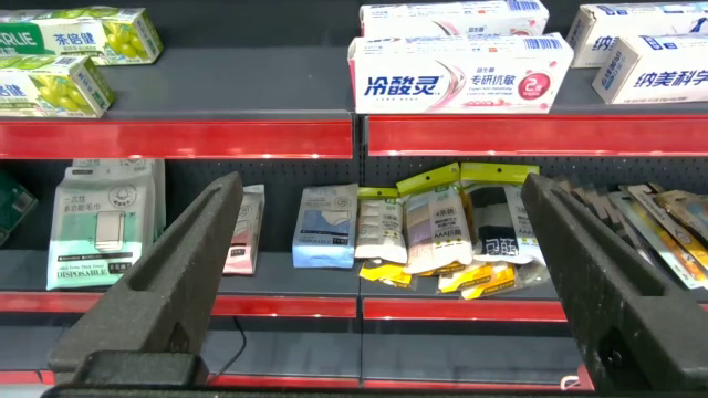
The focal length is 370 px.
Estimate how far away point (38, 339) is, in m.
1.020
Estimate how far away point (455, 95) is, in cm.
33.4
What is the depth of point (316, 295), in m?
0.688
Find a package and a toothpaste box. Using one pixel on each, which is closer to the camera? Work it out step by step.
Package: pixel (323, 239), depth ≈ 71.1 cm
Toothpaste box: pixel (454, 73), depth ≈ 31.9 cm
Compare the depths: 31.9 < 71.1
Closer: toothpaste box
